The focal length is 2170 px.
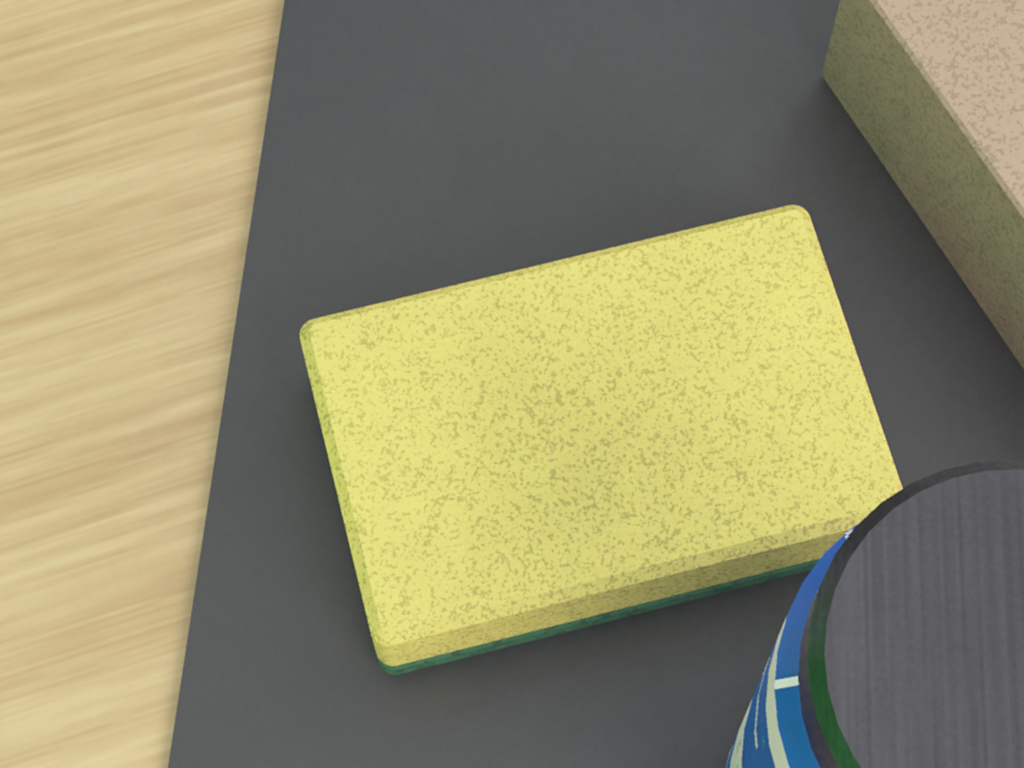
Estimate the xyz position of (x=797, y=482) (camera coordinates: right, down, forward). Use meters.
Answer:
(0.052, 0.018, 0.397)

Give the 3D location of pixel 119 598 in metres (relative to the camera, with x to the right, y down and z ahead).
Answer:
(-0.076, 0.041, 0.418)

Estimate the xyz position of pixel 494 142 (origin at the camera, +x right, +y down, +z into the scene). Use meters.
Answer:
(-0.004, -0.050, 0.451)

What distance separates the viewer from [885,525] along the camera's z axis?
0.29 m

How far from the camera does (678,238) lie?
41.5 centimetres

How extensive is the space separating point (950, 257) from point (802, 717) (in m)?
0.17

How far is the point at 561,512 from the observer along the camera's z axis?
395mm

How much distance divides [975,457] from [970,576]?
14.0 centimetres

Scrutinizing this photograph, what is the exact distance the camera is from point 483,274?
440 mm

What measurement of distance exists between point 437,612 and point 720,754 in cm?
6.1

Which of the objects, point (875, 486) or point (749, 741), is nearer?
point (749, 741)

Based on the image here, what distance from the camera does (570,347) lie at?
40.7 cm

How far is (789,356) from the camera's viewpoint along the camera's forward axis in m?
0.41

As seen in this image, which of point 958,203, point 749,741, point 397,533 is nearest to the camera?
point 749,741

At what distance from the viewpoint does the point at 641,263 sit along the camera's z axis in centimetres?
41.3

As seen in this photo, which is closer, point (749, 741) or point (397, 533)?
point (749, 741)

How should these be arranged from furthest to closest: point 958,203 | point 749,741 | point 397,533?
point 958,203 > point 397,533 > point 749,741

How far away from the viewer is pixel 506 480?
397mm

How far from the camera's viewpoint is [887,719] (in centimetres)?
28.2

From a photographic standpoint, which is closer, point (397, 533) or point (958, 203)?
point (397, 533)

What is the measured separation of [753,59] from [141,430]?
0.15 m

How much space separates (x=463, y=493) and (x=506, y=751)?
0.163 feet
